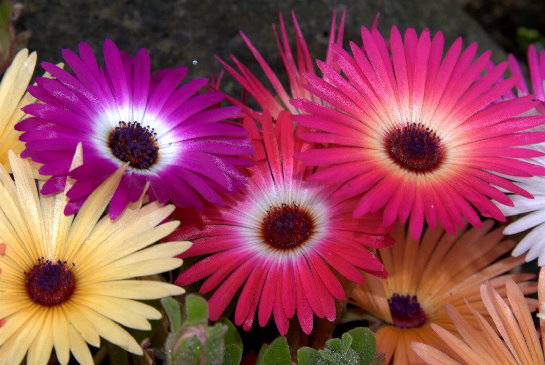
Depth reading at the cream petal at (57,213)?
a) 13cm b) 9cm c) 25cm d) 18cm
a)

How far apart, point to point, are the cream petal at (57,213) and the pink daisy flower at (132,130)? A rough figure will do.
2cm

The flower center disc at (286,226) vs the green succulent leaf at (173,314): is the first one nearer the camera?
a) No b) Yes
a)

Of point (286,133) and the magenta petal at (119,197), which has the smaller depth?
a) the magenta petal at (119,197) b) point (286,133)
a)

What distance is the pink daisy flower at (132,130) from the camera at?
a) 30cm b) 14cm
b)

How far away from the viewer does point (51,253) sit?
a) 9cm b) 13cm
b)

